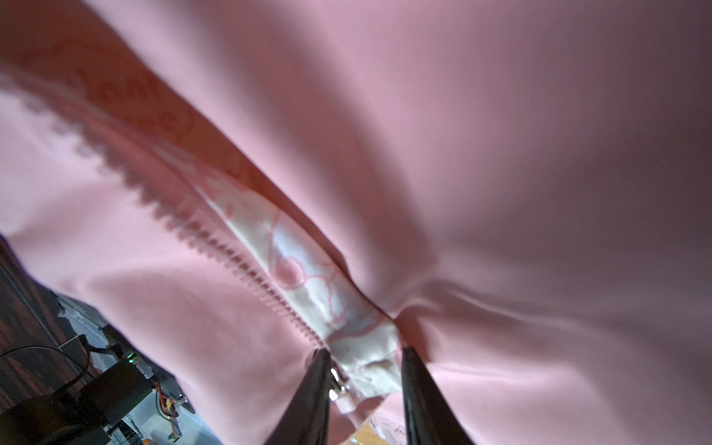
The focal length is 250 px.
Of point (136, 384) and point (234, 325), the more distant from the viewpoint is point (136, 384).
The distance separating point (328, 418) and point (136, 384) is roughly 42 centimetres.
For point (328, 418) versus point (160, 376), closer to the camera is point (328, 418).
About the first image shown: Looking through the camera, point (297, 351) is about 11 centimetres away.
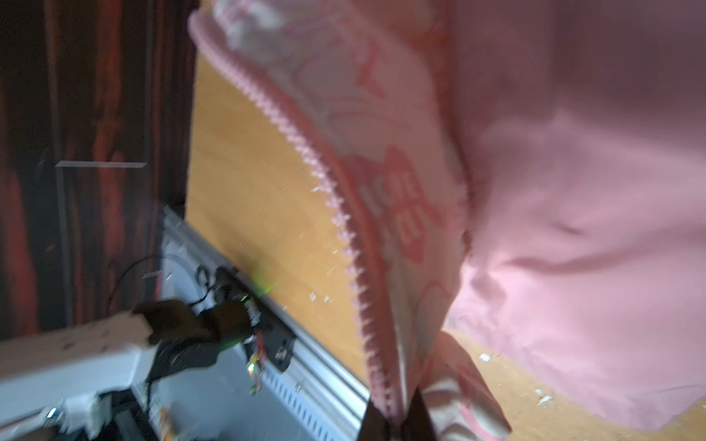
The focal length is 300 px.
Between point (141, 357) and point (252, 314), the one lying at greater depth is point (252, 314).
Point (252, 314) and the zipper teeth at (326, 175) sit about 46 centimetres from each other.
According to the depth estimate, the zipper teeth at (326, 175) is 8 centimetres from the camera.
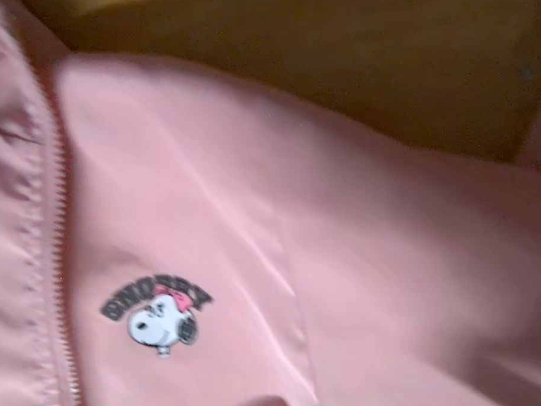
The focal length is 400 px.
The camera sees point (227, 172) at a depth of 15 centimetres.
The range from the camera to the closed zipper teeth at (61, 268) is 19 centimetres.
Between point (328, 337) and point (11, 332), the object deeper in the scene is point (11, 332).
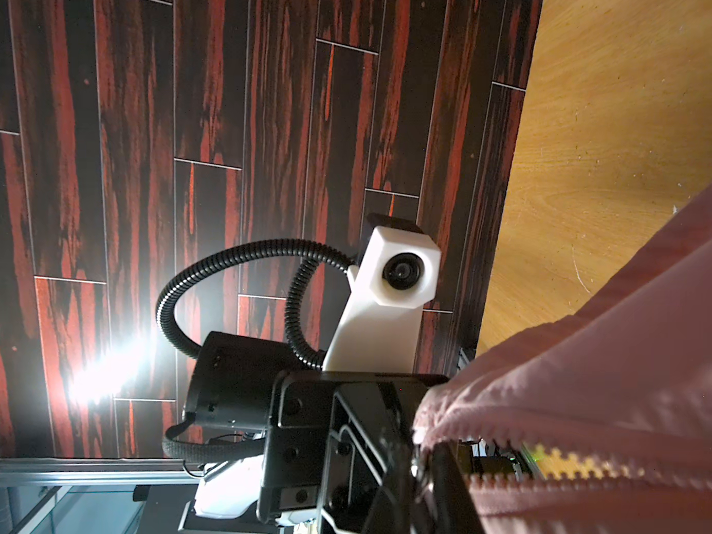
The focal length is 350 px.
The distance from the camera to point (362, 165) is 68 centimetres.
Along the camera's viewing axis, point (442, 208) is 70 centimetres out.
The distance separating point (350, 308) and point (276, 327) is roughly 60 centimetres.
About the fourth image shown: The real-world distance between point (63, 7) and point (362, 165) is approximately 50 centimetres.
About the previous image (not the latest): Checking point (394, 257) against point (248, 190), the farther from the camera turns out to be point (248, 190).
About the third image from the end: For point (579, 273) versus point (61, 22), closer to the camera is point (579, 273).
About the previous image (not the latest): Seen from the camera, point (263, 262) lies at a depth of 15 centimetres.
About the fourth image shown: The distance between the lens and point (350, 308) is 18 centimetres.
